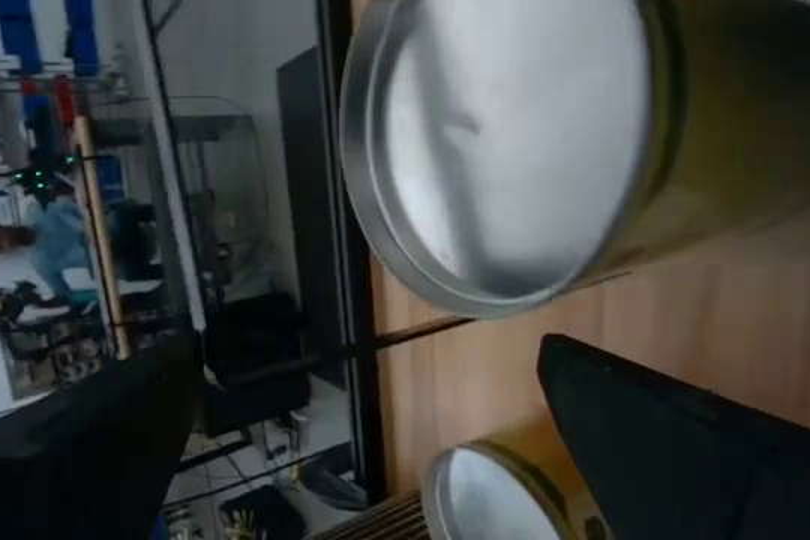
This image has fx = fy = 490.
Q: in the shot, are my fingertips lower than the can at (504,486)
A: No.
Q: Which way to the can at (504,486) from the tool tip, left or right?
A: Right.
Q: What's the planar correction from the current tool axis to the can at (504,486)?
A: 4.3 centimetres to the right, 6.2 centimetres down.
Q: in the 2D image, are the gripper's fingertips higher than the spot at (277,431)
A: Yes.
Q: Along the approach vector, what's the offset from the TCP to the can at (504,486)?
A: Roughly 2.7 centimetres.
